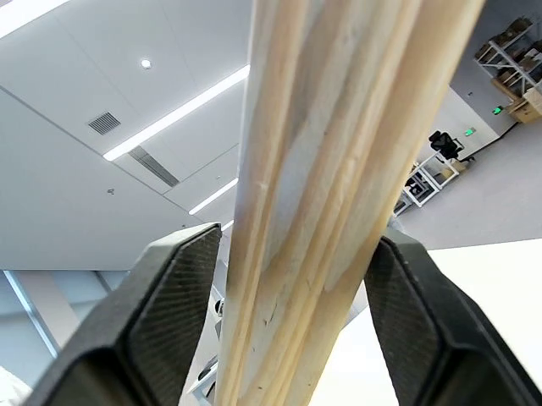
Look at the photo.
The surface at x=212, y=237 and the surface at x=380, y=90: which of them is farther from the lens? surface at x=212, y=237
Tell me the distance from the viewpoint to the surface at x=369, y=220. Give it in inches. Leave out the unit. 2.8
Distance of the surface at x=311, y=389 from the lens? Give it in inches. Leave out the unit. 4.2
